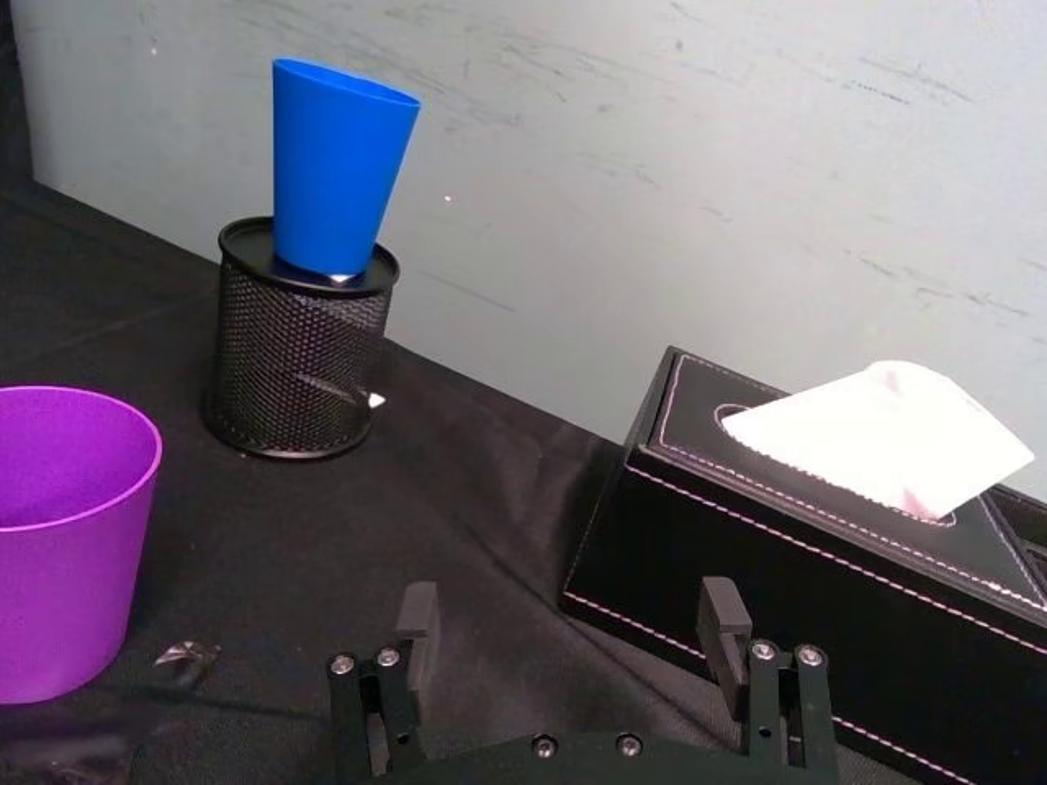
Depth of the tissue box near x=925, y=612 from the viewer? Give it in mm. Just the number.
245
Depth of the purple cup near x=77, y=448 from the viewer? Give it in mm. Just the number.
203
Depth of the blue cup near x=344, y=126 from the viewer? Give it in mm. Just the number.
257
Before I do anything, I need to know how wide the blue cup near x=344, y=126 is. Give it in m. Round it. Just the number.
0.05
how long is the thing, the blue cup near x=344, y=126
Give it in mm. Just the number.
92
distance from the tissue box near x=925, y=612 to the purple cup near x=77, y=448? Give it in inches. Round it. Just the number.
12
